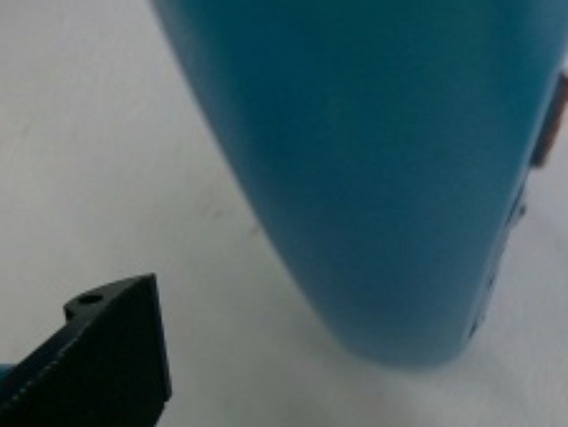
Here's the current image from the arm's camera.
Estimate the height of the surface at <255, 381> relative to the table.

Its height is 0.0 in.

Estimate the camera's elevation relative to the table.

It's 6.4 in up.

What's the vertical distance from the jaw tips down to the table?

The tips are 2.2 in up.

